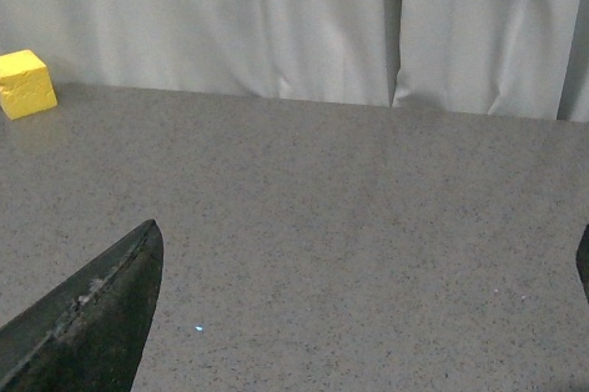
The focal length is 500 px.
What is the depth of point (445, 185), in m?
0.555
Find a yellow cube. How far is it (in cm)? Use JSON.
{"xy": [20, 82], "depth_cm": 60.4}
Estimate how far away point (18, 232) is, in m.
0.460
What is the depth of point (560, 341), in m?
0.393
